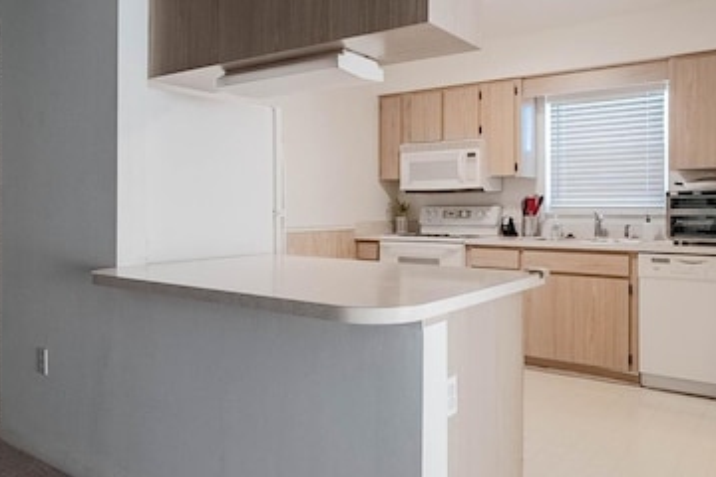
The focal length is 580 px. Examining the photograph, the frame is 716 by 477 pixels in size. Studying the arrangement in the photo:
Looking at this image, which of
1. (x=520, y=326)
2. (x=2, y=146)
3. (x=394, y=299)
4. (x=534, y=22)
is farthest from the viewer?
(x=534, y=22)

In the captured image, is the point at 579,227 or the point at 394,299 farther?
the point at 579,227

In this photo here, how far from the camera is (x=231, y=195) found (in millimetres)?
2675

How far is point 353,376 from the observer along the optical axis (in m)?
1.60

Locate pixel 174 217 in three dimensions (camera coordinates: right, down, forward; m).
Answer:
(-0.74, -0.09, 2.47)

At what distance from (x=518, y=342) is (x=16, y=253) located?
2326mm

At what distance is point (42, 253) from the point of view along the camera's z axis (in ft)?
8.88

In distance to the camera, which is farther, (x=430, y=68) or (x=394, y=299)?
(x=430, y=68)

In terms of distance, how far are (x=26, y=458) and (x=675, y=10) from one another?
4.47 m

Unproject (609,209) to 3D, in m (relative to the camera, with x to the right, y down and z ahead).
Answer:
(1.99, -0.23, 4.33)

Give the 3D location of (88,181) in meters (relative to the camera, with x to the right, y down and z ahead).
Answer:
(-1.06, -0.23, 2.43)

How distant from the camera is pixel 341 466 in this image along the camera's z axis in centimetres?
163

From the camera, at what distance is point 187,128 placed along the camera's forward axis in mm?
2513

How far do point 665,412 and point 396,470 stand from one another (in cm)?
237

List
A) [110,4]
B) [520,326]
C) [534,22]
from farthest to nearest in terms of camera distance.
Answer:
[534,22], [110,4], [520,326]

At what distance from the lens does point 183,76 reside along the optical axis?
229cm

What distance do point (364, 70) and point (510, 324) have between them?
0.99 meters

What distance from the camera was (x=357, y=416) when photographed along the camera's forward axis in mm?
1591

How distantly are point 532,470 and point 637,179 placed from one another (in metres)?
2.63

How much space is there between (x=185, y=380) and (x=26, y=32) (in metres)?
1.85

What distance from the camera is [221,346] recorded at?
1.95 meters

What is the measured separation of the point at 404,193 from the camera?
5507mm

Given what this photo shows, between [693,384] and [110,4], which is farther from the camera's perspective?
[693,384]
